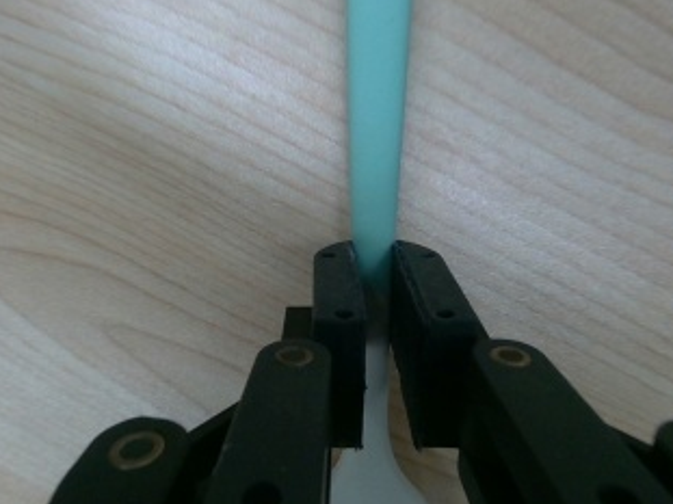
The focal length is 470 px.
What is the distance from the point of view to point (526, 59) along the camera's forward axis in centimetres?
11.2

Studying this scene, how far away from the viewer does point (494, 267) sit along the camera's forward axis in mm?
117

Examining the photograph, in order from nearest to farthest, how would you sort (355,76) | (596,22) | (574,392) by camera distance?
(574,392)
(355,76)
(596,22)

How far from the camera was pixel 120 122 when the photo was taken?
114 millimetres

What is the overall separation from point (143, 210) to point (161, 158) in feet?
0.044

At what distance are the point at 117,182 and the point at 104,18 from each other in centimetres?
3.9

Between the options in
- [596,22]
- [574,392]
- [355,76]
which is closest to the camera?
[574,392]

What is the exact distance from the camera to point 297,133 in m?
0.114

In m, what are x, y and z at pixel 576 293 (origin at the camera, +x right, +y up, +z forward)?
(0.060, -0.010, 0.118)

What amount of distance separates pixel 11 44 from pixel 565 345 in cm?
15.6

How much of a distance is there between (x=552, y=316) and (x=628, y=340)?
20 millimetres

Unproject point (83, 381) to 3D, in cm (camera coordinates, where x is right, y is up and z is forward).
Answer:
(-6.6, -3.4, 12.1)

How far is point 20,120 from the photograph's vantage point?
0.114 metres

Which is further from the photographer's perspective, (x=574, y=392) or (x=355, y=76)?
(x=355, y=76)

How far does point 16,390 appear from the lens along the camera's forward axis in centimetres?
12.1

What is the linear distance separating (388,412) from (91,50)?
0.112 meters

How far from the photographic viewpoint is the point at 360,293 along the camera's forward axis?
0.262 ft

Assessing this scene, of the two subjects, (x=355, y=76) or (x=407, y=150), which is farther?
(x=407, y=150)

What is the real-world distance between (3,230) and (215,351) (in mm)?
61

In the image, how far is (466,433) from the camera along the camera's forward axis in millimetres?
74

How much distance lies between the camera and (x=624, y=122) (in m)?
0.113

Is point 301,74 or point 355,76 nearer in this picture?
point 355,76

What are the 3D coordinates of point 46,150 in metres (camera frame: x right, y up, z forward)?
(-0.071, 0.025, 0.114)
